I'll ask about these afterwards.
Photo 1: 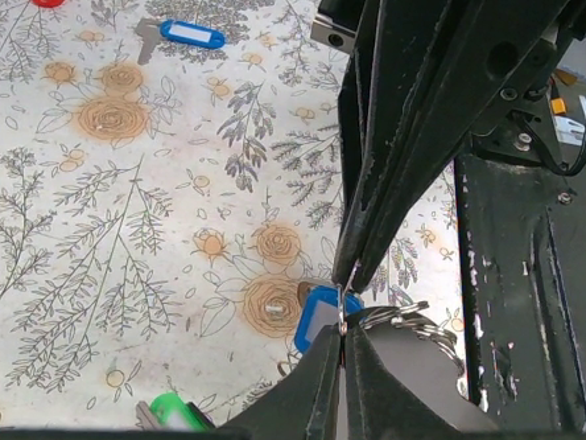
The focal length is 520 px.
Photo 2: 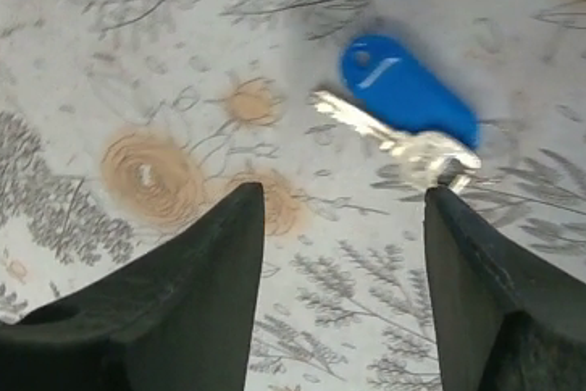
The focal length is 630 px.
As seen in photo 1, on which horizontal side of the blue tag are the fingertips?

right

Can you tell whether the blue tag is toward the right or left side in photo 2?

right

